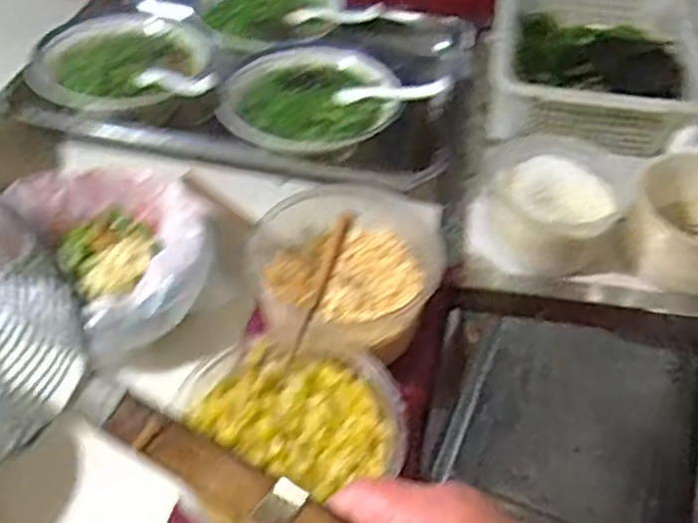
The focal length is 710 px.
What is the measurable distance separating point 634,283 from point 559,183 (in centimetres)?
12.4

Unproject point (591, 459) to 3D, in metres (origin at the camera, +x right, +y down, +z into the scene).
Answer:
(0.354, 0.289, 1.039)

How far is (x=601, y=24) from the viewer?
3.349 ft

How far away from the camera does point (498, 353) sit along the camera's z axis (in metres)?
1.141

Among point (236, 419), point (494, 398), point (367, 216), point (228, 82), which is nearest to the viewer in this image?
point (236, 419)

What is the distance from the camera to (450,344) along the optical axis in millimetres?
1135

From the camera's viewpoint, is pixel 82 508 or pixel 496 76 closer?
pixel 82 508

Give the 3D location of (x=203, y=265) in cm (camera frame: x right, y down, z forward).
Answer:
(-12.5, 0.4, 61.0)

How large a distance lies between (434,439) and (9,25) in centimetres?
84.6

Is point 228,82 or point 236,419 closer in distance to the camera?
point 236,419

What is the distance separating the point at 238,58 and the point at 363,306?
39.0cm

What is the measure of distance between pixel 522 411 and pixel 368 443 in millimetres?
659

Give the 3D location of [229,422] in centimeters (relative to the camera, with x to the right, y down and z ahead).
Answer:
(-8.5, 11.5, 50.8)

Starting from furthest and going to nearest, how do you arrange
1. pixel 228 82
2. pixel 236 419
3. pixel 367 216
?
1. pixel 228 82
2. pixel 367 216
3. pixel 236 419

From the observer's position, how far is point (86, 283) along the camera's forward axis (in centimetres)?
63.1

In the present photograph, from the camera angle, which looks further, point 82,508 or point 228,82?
point 228,82

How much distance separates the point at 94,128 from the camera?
78.5 centimetres

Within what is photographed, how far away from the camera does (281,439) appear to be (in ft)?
1.646

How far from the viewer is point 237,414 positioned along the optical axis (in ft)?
1.679

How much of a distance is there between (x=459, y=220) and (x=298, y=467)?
0.370 metres

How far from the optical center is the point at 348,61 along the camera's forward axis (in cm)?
80.4

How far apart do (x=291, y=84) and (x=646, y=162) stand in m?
0.413

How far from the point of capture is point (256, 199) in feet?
2.528
